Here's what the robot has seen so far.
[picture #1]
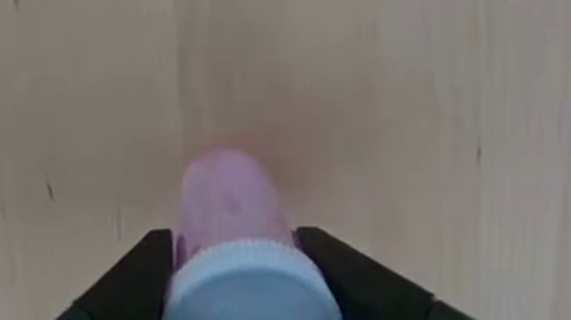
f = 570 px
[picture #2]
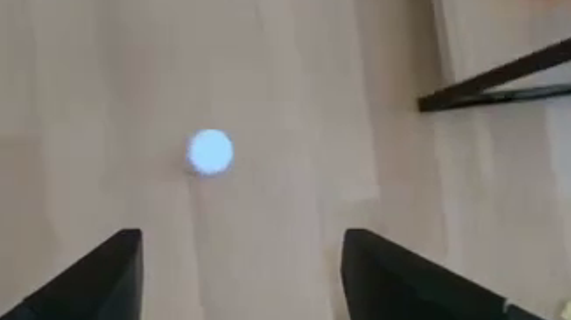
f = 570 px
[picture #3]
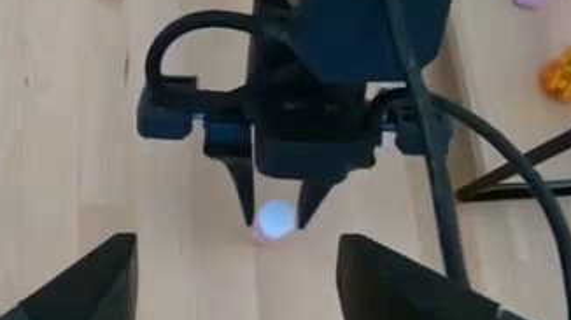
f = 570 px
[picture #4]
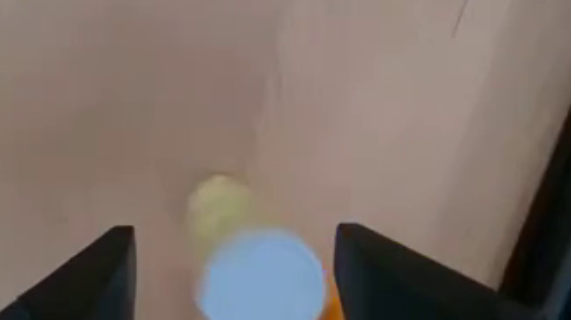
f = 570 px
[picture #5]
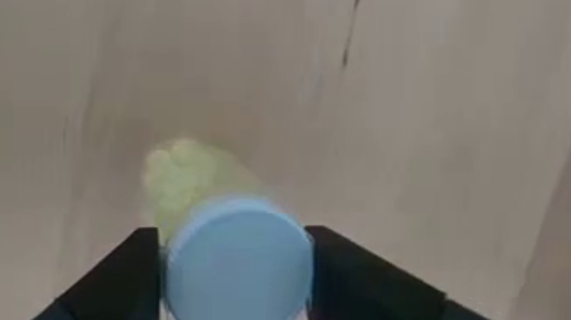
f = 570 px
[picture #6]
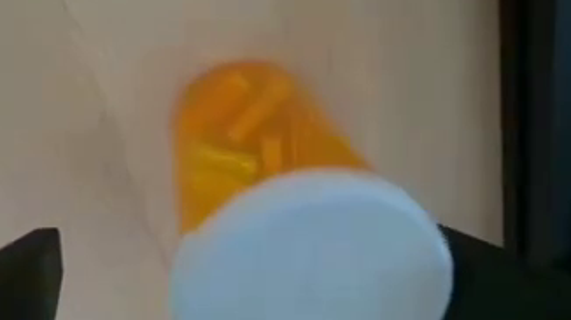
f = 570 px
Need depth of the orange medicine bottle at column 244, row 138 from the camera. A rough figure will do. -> 12 cm.
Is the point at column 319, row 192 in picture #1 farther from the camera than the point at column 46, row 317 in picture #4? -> Yes.
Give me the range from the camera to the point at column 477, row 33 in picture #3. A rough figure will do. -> 52 cm.
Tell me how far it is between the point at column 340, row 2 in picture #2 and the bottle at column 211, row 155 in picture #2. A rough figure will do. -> 17 cm.
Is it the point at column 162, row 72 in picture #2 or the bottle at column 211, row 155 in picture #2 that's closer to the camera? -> The bottle at column 211, row 155 in picture #2.
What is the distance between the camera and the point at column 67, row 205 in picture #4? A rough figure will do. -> 17 cm.
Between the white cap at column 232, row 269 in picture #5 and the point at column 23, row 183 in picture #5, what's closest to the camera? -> The white cap at column 232, row 269 in picture #5.
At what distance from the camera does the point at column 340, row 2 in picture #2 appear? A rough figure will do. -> 43 cm.
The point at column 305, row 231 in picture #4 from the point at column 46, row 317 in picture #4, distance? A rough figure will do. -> 13 cm.
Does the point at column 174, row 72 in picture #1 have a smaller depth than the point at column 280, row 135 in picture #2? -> Yes.
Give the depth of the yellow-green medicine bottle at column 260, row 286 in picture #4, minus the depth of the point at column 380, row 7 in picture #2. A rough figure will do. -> -32 cm.
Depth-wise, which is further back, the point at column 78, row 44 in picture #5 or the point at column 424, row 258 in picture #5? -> The point at column 424, row 258 in picture #5.
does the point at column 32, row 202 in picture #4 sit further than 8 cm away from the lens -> Yes.
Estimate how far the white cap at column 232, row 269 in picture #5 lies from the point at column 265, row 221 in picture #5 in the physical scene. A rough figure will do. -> 1 cm.
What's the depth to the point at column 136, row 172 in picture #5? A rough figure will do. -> 15 cm.
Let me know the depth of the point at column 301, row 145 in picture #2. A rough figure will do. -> 42 cm.
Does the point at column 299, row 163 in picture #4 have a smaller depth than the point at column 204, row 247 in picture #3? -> Yes.
